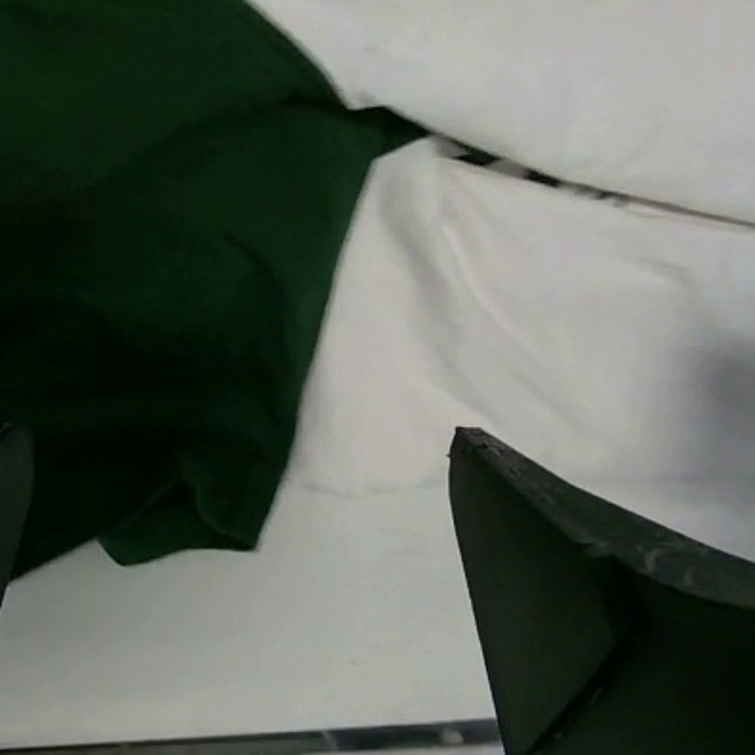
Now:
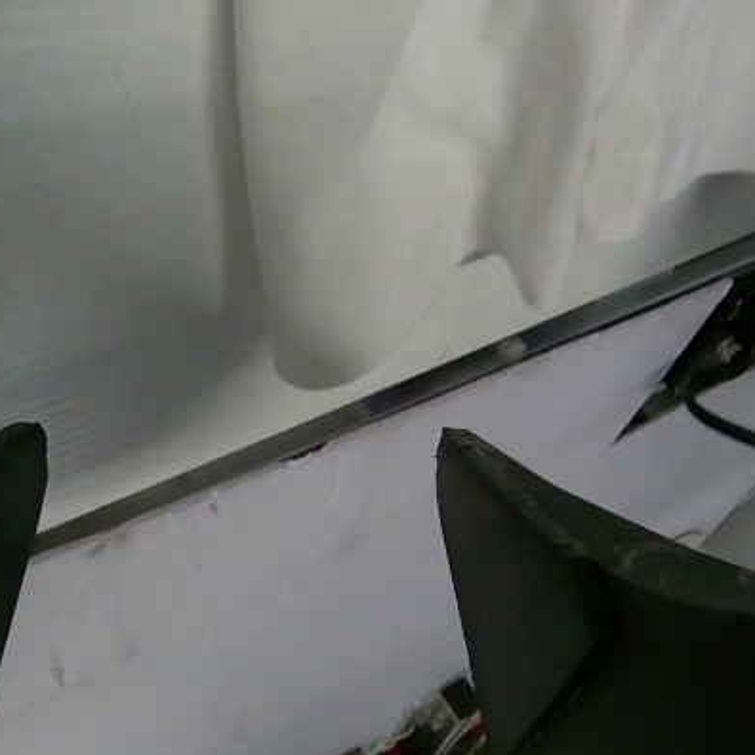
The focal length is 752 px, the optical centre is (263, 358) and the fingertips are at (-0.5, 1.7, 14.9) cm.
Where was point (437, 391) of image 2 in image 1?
[389, 746]
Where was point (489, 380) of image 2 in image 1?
[429, 753]
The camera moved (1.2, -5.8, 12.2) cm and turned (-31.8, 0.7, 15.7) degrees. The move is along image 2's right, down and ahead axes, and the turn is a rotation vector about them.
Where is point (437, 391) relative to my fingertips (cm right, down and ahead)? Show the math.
In image 1: (389, 746)
Lens distortion: small
Without the rotation = (389, 746) rotated by (31.8, -0.7, -15.7) degrees = (403, 262)
Parallax in y = 262 - 391 = -129 px
Pixels from centre = 262 - 358 = -96 px
Depth = (focal length · move down - pixels from centre · move ahead) / parallax = (752 · (-5.8) - (-96) · 12.2) / (-129) = (-4361.6 - (-1171.2)) / (-129) = -3190.4 / (-129) = 24.7 cm
Right of the camera = (x - centre x) · depth / focal length = (437 - 263) · 24.7 / 752 = 5.7 cm
Down from the camera = (y - centre y) · depth / focal length = (391 - 358) · 24.7 / 752 = 1.1 cm
Offset = (right, down, depth) - fingertips = (5.7, 1.1, 24.7) - (-0.5, 1.7, 14.9) = (6.2, -0.6, 9.8) cm
Between the fingers? no
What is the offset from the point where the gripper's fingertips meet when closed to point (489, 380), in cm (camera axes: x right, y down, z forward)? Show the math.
In image 1: (429, 753)
Lens distortion: small
Without the rotation = (429, 753) rotated by (31.8, -0.7, -15.7) degrees = (439, 258)
Parallax in y = 258 - 380 = -122 px
Pixels from centre = 258 - 358 = -100 px
Depth = (focal length · move down - pixels from centre · move ahead) / parallax = (752 · (-5.8) - (-100) · 12.2) / (-122) = (-4361.6 - (-1220)) / (-122) = -3141.6 / (-122) = 25.8 cm
Right of the camera = (x - centre x) · depth / focal length = (489 - 263) · 25.8 / 752 = 7.8 cm
Down from the camera = (y - centre y) · depth / focal length = (380 - 358) · 25.8 / 752 = 0.8 cm
Offset = (right, down, depth) - fingertips = (7.8, 0.8, 25.8) - (-0.5, 1.7, 14.9) = (8.3, -0.9, 10.9) cm
Between the fingers? no
